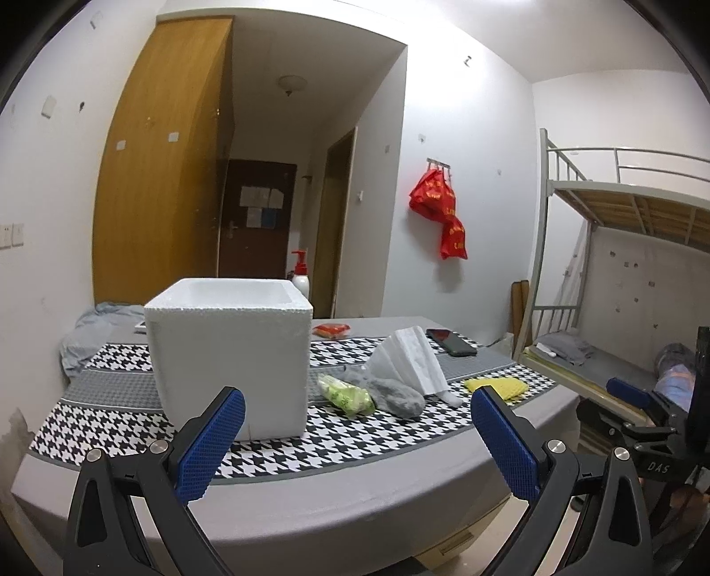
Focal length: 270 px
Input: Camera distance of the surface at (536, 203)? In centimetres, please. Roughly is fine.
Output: 214 centimetres
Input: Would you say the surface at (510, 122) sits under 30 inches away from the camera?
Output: no
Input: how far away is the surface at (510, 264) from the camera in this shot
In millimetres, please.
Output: 2172 millimetres
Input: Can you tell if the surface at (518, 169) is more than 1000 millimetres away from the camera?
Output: yes
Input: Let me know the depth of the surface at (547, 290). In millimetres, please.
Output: 2125 millimetres
